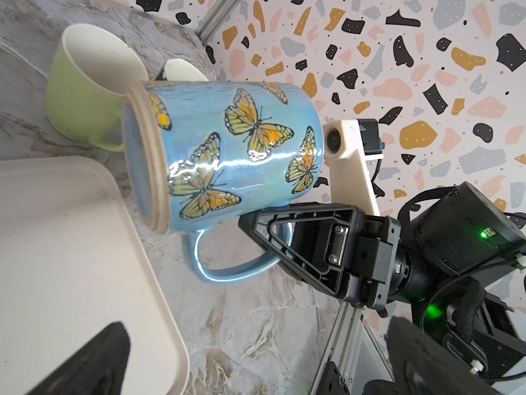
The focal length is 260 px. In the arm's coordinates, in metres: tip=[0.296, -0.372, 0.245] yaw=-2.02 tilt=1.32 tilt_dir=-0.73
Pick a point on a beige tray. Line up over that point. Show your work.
Beige tray: pixel (20, 260)
Where the gripper would land: (60, 391)
Gap right in the picture: about -0.070 m
Gap up in the picture: about 0.082 m
Picture right, in the arm's axes = (cos(yaw), sin(yaw)) = (cos(-2.02), sin(-2.02)) = (-0.434, -0.901)
Picture up, in the arm's axes = (-sin(yaw), cos(yaw)) = (0.901, -0.434)
Move = gap right * picture right + gap up * picture up = -0.070 * (-0.434, -0.901) + 0.082 * (0.901, -0.434) = (0.104, 0.027) m
Target = tip + move = (0.296, -0.372) + (0.104, 0.027) = (0.400, -0.345) m
Length of the move = sqrt(0.104^2 + 0.027^2) = 0.107 m
Lined up before the move (within 0.02 m)? 0.107 >= 0.02, so no
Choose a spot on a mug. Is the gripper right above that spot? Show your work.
Mug: pixel (97, 66)
Where the gripper would land: (60, 391)
Gap right in the picture: about -0.104 m (measured in the arm's xy plane; from this camera angle, the point appears right of the landing spot)
Gap up in the picture: about 0.265 m
Picture right, in the arm's axes = (cos(yaw), sin(yaw)) = (cos(-2.02), sin(-2.02)) = (-0.434, -0.901)
Picture up, in the arm's axes = (-sin(yaw), cos(yaw)) = (0.901, -0.434)
Move = gap right * picture right + gap up * picture up = -0.104 * (-0.434, -0.901) + 0.265 * (0.901, -0.434) = (0.284, -0.021) m
Target = tip + move = (0.296, -0.372) + (0.284, -0.021) = (0.580, -0.393) m
Length of the move = sqrt(0.284^2 + (-0.021)^2) = 0.285 m
Lined up (within 0.02 m)? 0.285 >= 0.02, so no
